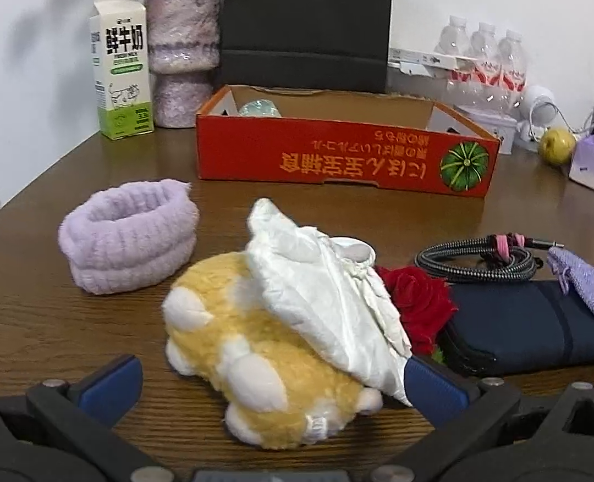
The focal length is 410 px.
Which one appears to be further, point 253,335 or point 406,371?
point 253,335

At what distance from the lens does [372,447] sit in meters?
0.166

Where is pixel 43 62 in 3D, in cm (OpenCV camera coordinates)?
(-49.3, -36.0, 64.3)

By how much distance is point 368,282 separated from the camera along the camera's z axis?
0.175 m

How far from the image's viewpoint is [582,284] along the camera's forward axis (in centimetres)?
20.8

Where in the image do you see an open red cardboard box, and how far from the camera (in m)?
(347,160), 0.416 m

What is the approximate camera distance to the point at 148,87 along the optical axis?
1.865ft

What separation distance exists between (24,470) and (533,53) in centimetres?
92.4

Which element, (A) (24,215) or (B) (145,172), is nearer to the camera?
(A) (24,215)

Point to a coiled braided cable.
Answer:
(477, 257)

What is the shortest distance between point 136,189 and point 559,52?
2.819 feet

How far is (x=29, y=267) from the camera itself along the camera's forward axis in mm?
268

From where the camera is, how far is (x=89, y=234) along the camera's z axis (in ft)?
0.712

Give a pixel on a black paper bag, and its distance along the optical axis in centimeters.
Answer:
(306, 11), 54.7 centimeters

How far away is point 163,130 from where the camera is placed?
2.013ft

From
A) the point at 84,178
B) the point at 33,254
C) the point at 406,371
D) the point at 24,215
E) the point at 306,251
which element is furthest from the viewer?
the point at 84,178

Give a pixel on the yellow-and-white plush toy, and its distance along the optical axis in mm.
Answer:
[259,358], 142 mm

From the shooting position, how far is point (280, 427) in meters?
0.139

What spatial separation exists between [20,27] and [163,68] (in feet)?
1.265

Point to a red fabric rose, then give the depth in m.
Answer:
(419, 303), 0.213 m

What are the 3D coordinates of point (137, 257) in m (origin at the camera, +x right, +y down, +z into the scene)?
(-0.096, 0.009, 0.233)

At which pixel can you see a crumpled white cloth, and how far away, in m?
[325,297], 0.148 m

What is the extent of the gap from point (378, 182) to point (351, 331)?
0.302 m
